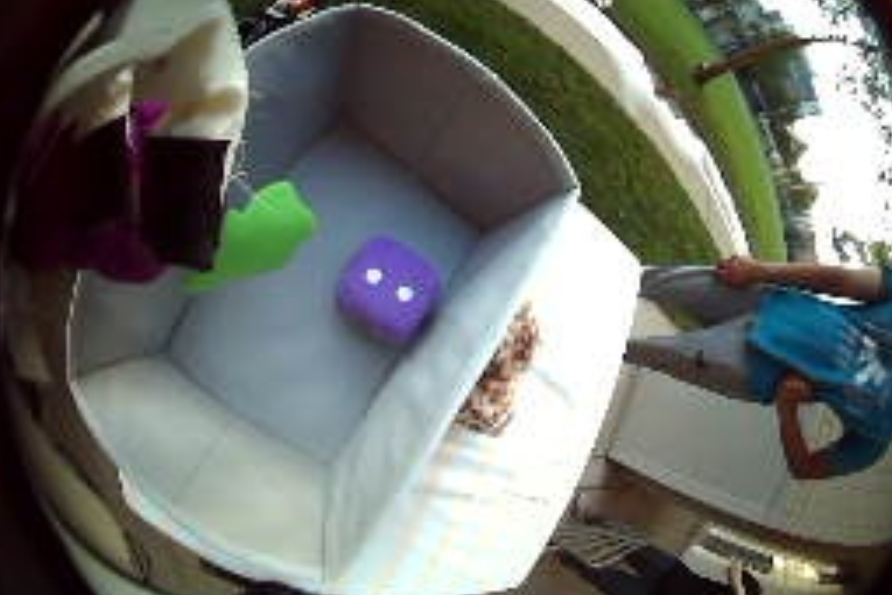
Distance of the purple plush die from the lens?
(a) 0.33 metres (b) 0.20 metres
(b)
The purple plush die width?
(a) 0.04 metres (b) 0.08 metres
(b)
